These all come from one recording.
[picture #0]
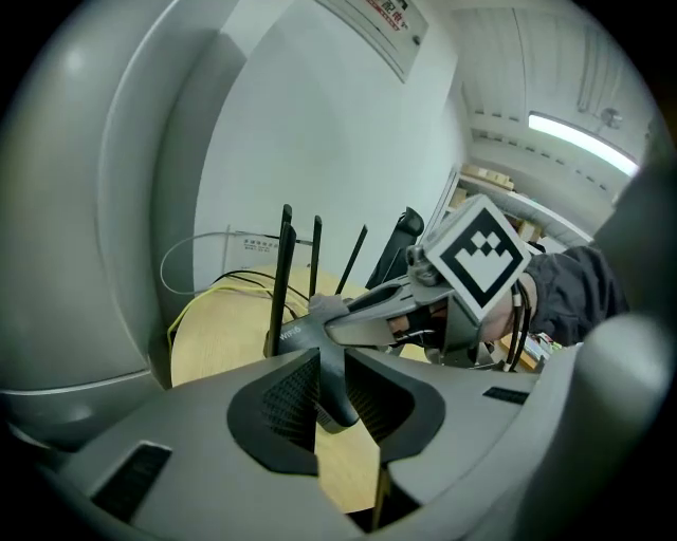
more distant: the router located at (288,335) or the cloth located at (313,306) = router
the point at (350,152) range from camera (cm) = 50.3
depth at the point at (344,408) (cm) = 15.9
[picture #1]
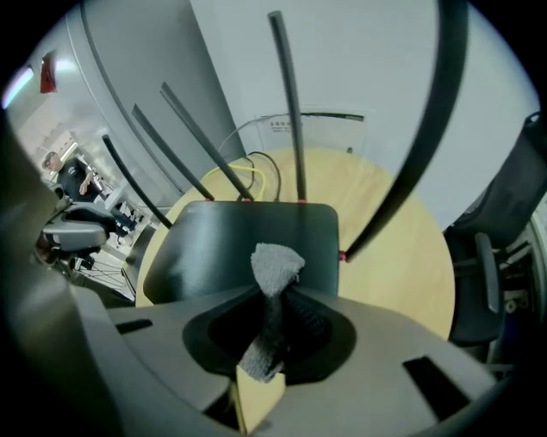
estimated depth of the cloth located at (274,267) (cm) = 10.2
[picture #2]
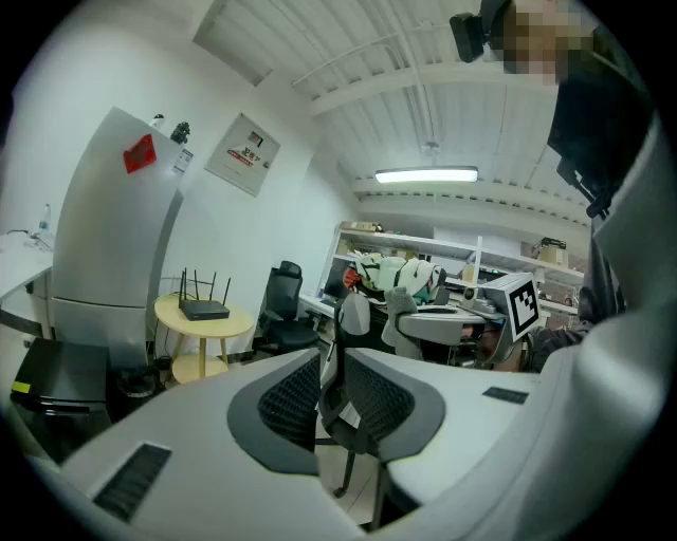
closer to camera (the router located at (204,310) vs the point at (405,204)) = router located at (204,310)
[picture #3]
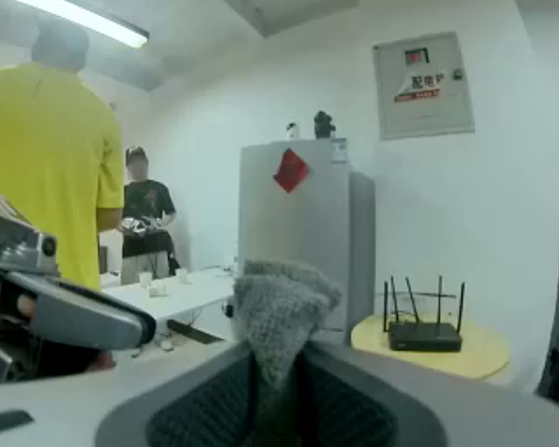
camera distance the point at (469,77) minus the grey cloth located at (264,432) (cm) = 99.0
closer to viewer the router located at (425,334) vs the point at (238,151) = router located at (425,334)
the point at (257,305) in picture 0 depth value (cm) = 31.9
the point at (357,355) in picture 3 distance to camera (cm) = 9.1
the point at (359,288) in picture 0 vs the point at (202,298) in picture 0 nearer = point at (202,298) in picture 0
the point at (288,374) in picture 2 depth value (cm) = 6.9
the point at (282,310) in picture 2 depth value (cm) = 177.3
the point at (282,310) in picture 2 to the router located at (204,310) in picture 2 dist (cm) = 111.4
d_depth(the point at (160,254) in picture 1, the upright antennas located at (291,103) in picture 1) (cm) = 7.8
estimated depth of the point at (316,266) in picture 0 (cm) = 26.6
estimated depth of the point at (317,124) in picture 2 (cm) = 158.8
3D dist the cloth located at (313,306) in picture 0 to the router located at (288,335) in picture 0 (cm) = 10.2
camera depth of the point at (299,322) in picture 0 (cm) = 26.8
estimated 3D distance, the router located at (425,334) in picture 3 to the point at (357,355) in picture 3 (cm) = 98.4
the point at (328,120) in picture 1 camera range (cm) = 27.0
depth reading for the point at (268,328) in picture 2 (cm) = 142.0
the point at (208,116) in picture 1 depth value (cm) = 42.1
